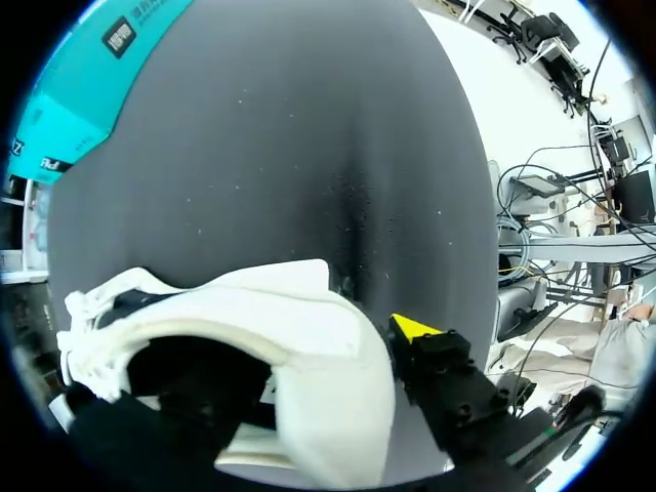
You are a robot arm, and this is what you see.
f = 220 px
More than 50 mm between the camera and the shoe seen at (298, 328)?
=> Yep
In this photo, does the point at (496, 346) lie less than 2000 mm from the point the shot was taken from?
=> Yep
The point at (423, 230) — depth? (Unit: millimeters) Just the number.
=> 152
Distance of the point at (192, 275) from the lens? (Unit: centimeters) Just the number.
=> 13.5
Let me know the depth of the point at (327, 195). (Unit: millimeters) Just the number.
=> 146
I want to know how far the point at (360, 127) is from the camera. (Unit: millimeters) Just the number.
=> 149
